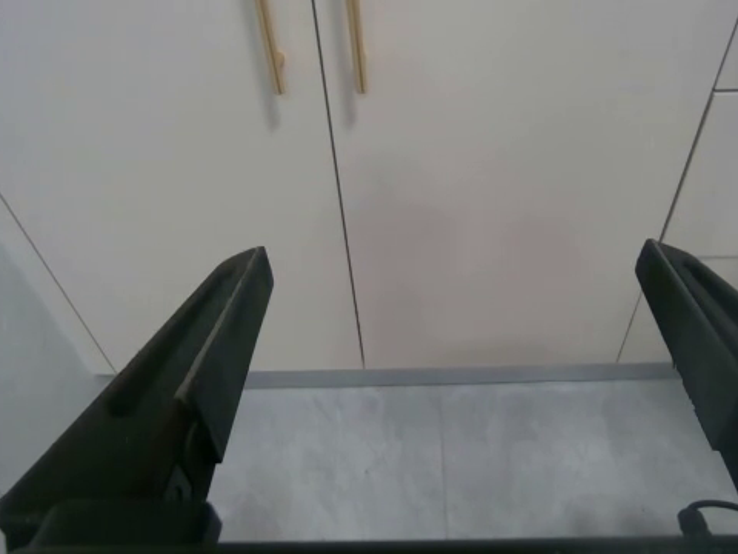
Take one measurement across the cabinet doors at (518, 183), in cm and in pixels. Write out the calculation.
Real size ≈ 38.4 cm
Endpoints: (342, 183), (675, 183)
Size in pixels = 675 − 342 = 333 px
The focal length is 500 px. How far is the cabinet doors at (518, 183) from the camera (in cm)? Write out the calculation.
Depth = focal length × real size / size in pixels = 500 × 38.4 / 333 = 57.7 cm
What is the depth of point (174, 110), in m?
0.505
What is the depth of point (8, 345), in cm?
62.2
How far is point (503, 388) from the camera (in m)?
0.863
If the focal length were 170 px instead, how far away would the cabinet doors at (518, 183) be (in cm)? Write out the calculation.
Depth = focal length × real size / size in pixels = 170 × 38.4 / 333 = 19.6 cm
